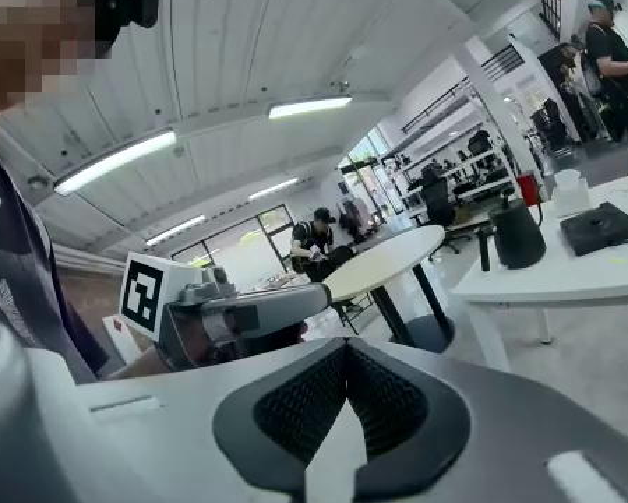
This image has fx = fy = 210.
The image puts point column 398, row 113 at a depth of 574 cm.
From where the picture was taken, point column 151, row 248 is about 447 cm away.
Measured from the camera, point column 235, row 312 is 17 cm away.
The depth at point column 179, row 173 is 276 cm.
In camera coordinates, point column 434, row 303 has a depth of 144 cm.
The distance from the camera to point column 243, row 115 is 212 cm.
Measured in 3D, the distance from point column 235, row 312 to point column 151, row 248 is 572 cm.
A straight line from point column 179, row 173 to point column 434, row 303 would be 351 cm long.
